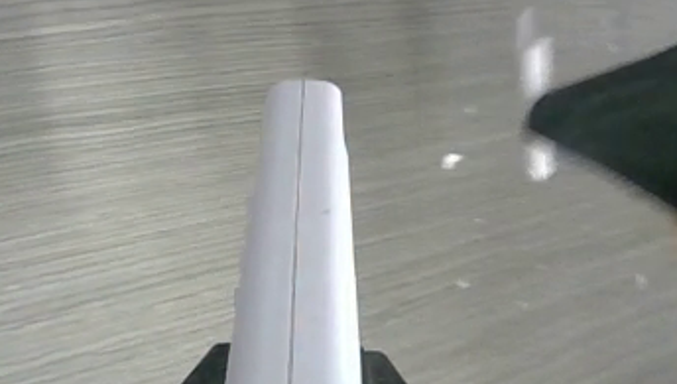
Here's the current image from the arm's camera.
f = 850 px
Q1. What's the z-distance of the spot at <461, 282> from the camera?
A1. 433 mm

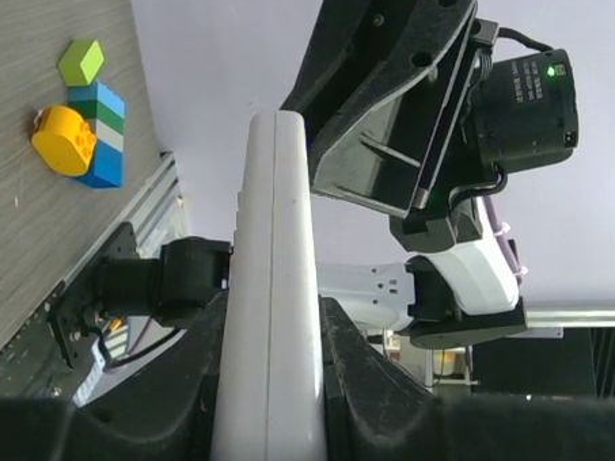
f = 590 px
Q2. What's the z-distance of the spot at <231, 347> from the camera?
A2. 92 mm

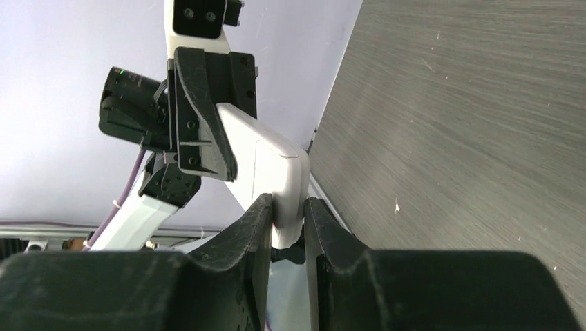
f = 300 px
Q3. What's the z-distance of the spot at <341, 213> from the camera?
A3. 568 mm

